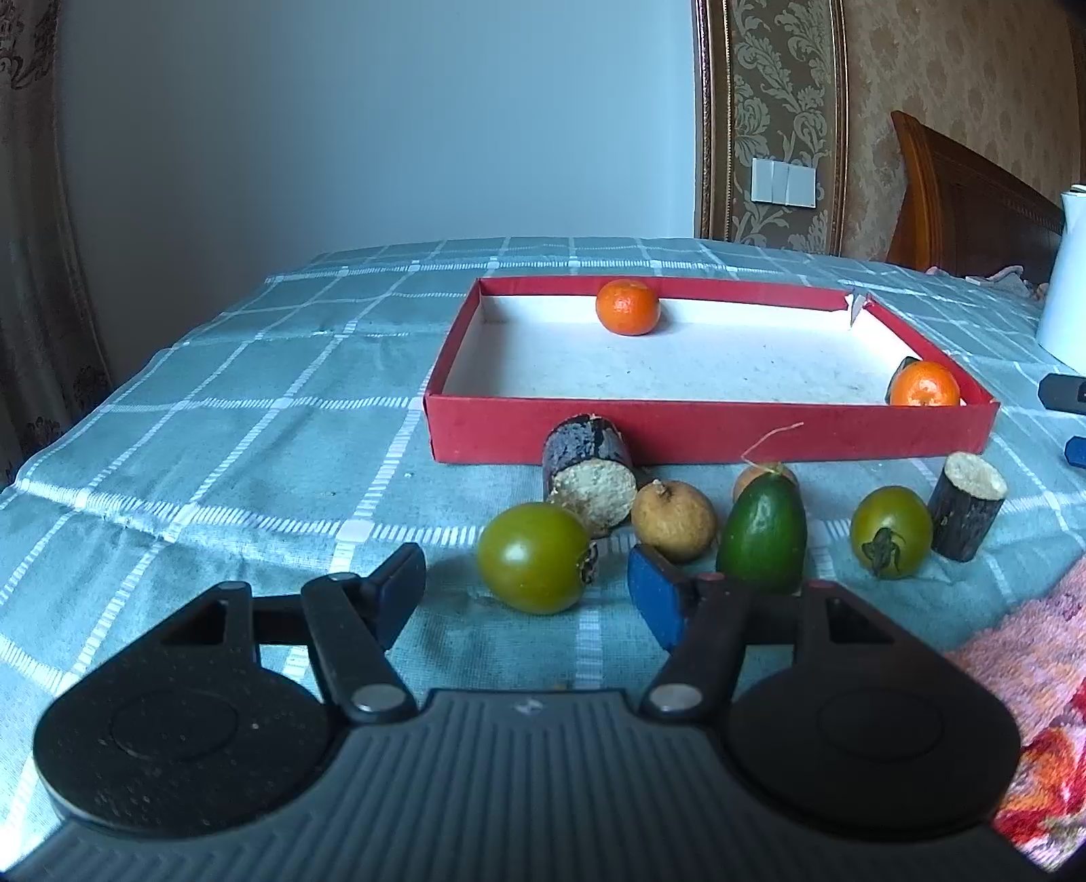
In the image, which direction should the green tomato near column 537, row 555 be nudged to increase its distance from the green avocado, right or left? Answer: left
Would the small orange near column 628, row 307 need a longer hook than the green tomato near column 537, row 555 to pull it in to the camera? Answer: yes
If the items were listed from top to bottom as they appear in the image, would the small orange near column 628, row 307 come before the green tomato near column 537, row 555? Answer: yes
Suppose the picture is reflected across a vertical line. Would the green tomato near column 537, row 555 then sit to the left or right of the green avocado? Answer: right
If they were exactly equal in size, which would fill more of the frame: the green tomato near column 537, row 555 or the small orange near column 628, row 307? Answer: the green tomato
